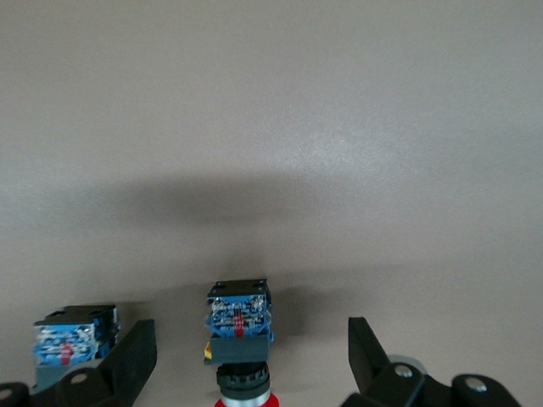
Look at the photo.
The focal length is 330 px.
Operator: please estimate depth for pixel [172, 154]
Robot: 201 mm
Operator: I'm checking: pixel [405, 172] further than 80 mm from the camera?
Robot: Yes
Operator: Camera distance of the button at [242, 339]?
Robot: 184 mm
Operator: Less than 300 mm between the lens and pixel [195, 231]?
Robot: Yes
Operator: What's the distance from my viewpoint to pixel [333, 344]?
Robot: 211 mm
